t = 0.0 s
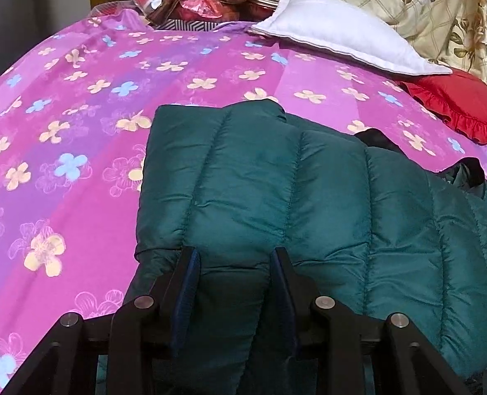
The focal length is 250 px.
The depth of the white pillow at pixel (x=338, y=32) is 16.1 inches.
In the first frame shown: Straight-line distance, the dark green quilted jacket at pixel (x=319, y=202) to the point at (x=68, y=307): 6.5 inches.
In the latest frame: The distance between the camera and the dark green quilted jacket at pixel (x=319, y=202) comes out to 4.9 inches.
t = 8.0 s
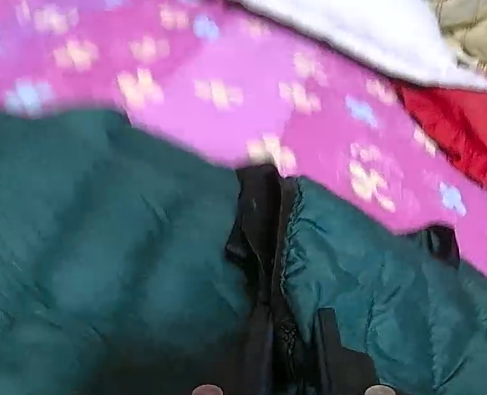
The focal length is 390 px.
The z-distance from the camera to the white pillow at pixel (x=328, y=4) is 18.8 inches.
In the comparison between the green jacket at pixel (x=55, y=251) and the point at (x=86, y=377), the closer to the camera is the point at (x=86, y=377).
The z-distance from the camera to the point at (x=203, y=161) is 9.1 inches.
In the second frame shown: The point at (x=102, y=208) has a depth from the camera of 7.0 inches.
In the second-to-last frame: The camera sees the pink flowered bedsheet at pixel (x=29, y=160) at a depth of 7.8 inches.
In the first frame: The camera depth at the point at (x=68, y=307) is 4.9 inches.
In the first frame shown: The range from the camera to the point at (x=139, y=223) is 4.8 inches.
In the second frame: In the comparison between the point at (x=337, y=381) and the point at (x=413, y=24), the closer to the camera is the point at (x=337, y=381).
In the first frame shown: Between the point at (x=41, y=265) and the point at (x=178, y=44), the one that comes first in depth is the point at (x=41, y=265).
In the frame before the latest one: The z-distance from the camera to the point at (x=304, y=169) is 5.4 inches.
